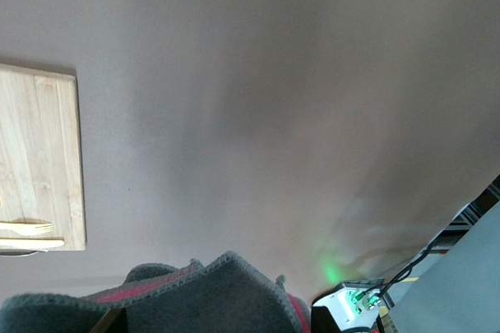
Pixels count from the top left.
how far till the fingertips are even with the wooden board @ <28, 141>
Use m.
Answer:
That'd be 0.268 m.
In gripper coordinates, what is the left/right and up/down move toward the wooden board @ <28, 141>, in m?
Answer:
It's 0.267 m to the left and 0.101 m up.
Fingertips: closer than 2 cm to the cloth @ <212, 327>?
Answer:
Yes.
